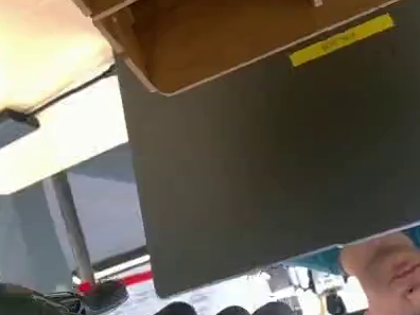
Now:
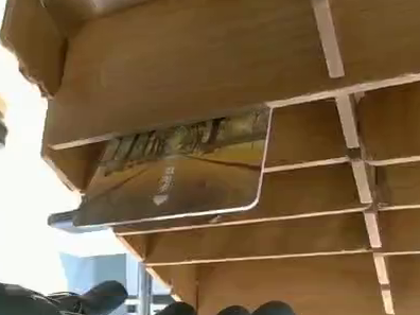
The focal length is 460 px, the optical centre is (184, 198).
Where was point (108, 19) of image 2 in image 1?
out of view
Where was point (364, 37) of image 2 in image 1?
out of view
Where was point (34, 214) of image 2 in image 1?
out of view
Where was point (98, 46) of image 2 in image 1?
out of view
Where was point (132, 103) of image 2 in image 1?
out of view
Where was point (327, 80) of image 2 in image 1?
out of view
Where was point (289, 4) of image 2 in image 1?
out of view
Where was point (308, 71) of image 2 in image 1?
out of view
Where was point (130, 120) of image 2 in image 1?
out of view
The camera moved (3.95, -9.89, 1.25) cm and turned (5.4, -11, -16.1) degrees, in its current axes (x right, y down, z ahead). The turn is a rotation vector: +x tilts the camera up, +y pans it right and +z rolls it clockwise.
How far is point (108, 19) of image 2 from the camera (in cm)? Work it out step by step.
Same point in image 1: out of view, so can't triangulate
Depth by eye ≈ 17.3 cm
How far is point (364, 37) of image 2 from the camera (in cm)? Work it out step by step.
Same point in image 1: out of view, so can't triangulate
Depth by eye ≈ 12.1 cm
